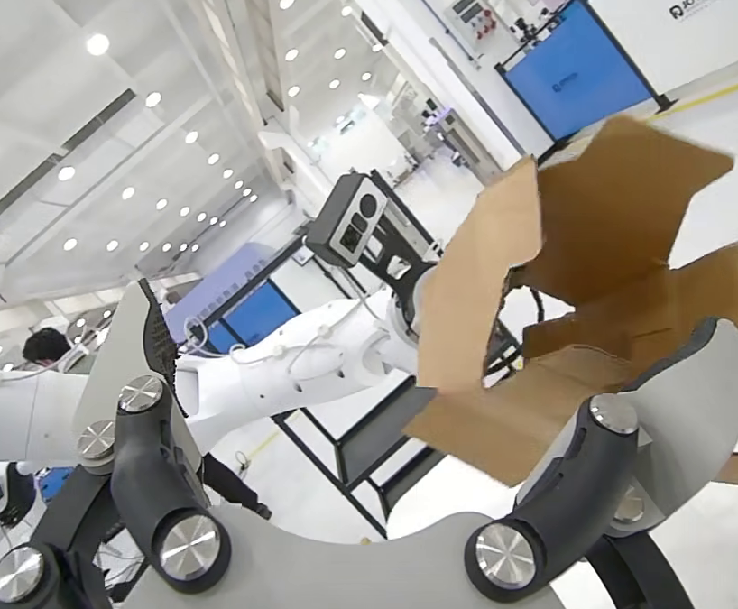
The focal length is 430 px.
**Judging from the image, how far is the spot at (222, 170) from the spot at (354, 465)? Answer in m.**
Approximately 5.69 m

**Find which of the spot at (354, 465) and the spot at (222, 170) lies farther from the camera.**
The spot at (222, 170)

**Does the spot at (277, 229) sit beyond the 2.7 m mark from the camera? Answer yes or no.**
Yes

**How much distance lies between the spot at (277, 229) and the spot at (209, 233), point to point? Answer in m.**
Approximately 1.00 m

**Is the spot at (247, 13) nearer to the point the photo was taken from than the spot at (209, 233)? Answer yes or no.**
Yes

